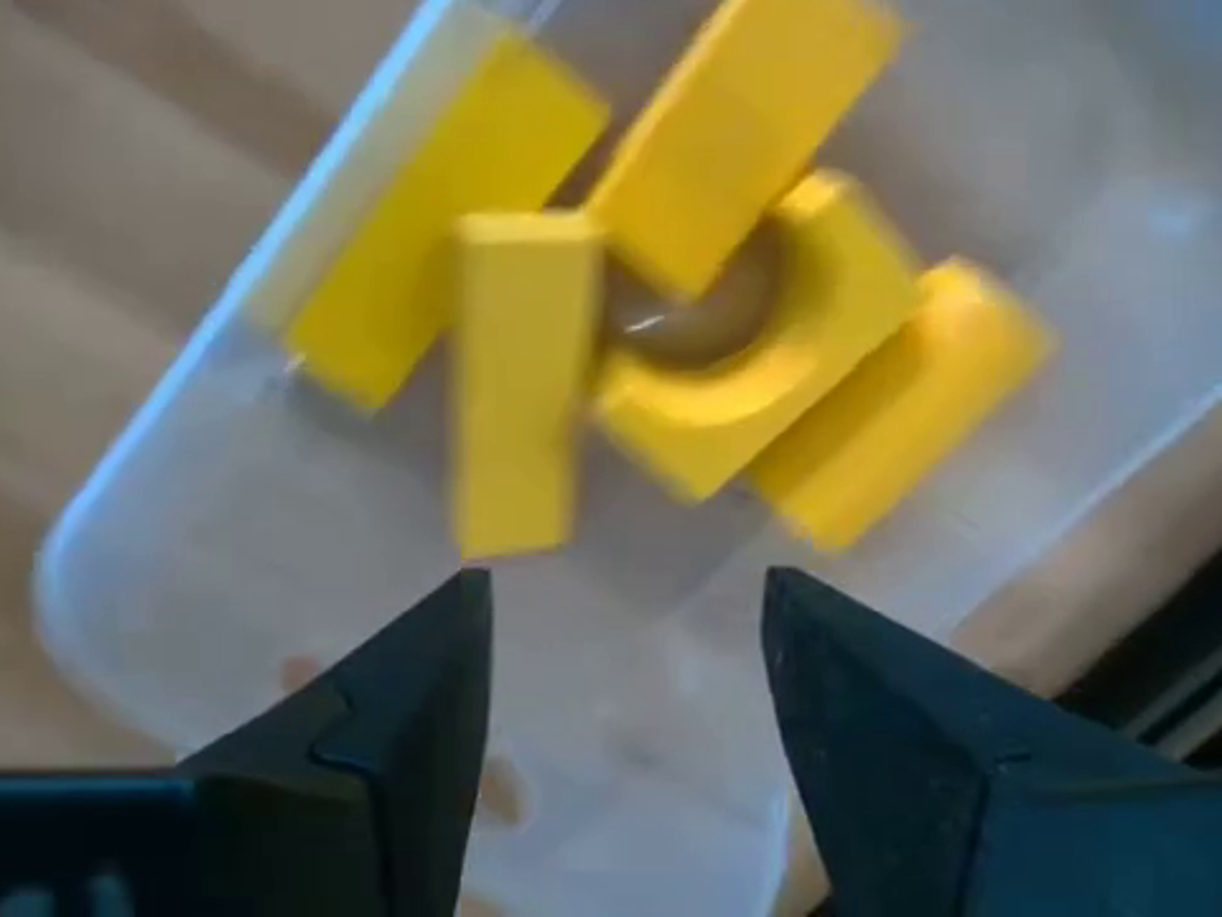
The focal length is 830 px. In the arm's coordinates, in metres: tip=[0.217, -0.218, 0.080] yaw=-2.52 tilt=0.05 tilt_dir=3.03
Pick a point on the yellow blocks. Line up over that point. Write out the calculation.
Yellow blocks: pixel (683, 281)
Where the gripper would land: (599, 431)
Offset right in the picture: about 0.017 m
Offset up in the picture: about 0.029 m
Picture right, in the arm's axes = (cos(yaw), sin(yaw)) = (cos(-2.52), sin(-2.52)) = (-0.813, -0.582)
Picture up, in the arm's axes = (-sin(yaw), cos(yaw)) = (0.582, -0.813)
Move = offset right * picture right + offset up * picture up = 0.017 * (-0.813, -0.582) + 0.029 * (0.582, -0.813) = (0.003, -0.033) m
New position = tip + move = (0.217, -0.218) + (0.003, -0.033) = (0.220, -0.251) m
Length of the move = sqrt(0.003^2 + (-0.033)^2) = 0.033 m
Lined up before the move (within 0.02 m)? 0.033 >= 0.02, so no
